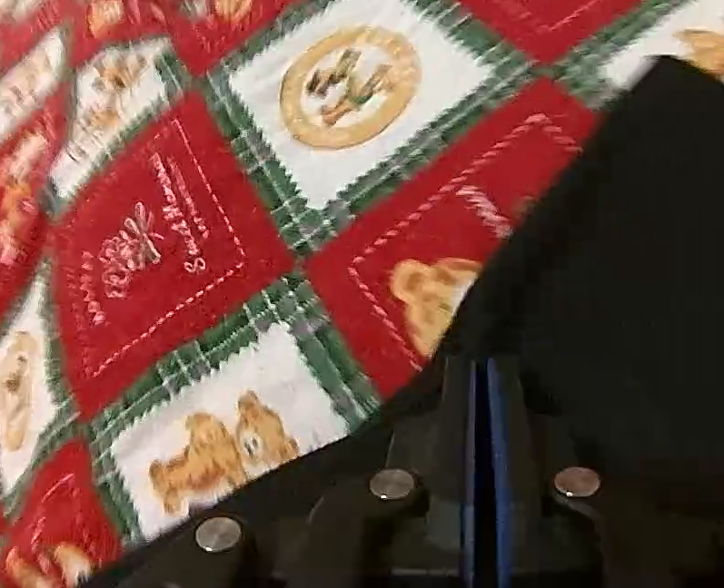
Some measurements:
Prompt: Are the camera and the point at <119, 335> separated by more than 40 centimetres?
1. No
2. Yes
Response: 1. No

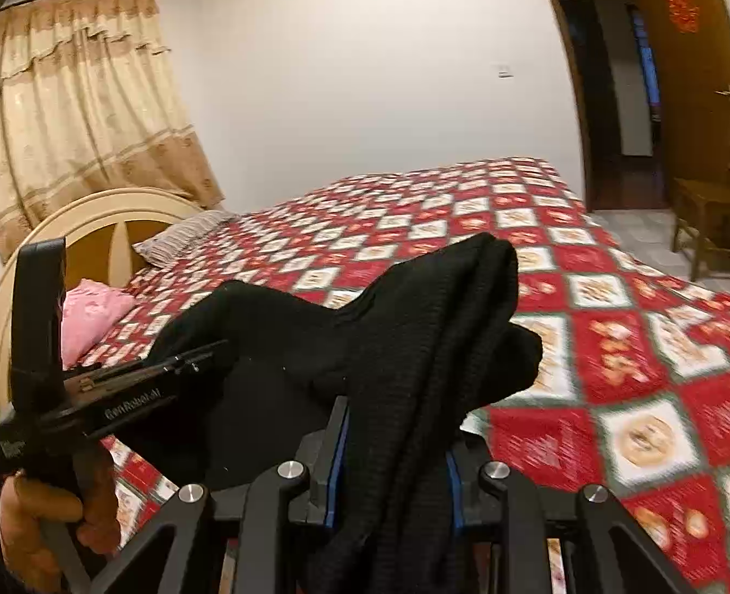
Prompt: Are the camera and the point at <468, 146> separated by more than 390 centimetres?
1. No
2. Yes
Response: 1. No

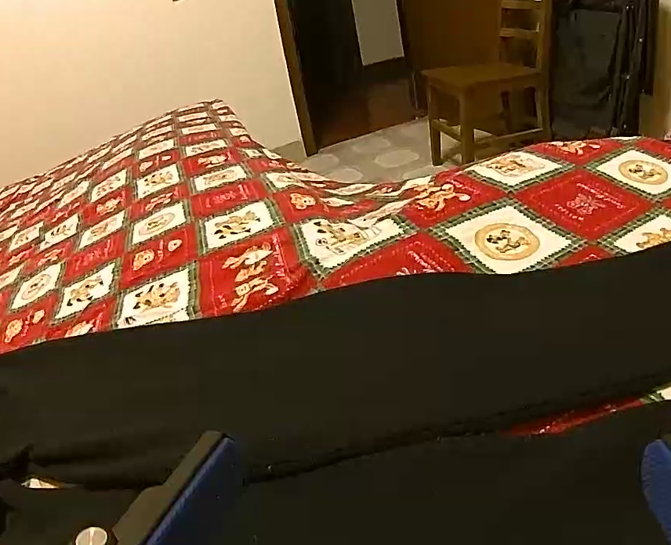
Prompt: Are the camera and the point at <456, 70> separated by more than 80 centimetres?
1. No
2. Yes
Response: 2. Yes

